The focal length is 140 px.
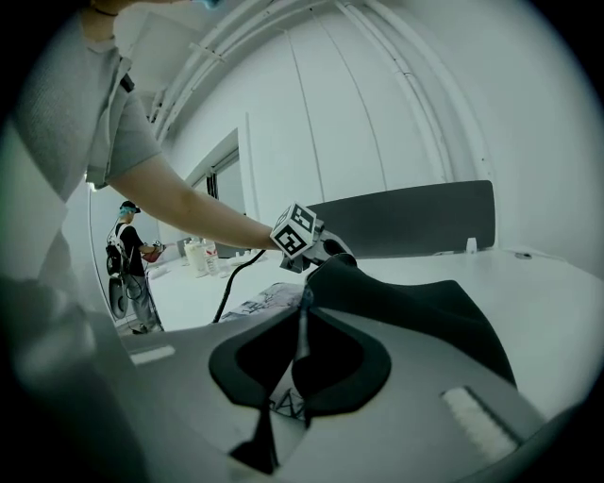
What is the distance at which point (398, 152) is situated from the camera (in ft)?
1.638

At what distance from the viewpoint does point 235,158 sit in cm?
120.3

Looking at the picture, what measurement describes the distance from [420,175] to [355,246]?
422 mm

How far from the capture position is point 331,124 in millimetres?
607

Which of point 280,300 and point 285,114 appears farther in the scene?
point 285,114

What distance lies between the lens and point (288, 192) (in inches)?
31.12

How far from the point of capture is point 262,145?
0.820 m

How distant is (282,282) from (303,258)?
188 mm

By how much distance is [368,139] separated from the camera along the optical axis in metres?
0.546

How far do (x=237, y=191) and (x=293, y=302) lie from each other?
1.272 metres

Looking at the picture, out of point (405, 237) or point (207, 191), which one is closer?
point (405, 237)

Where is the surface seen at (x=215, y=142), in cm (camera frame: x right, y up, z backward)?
(-82.6, 89.0, -104.7)

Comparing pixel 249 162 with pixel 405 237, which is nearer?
pixel 405 237

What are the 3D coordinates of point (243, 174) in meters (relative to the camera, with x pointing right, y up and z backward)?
(-0.427, 0.455, -0.908)

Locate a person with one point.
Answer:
[128,255]

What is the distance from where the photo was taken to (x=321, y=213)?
1.962 ft

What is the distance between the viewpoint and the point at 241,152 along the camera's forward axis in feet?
2.940

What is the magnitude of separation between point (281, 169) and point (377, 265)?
2.346ft
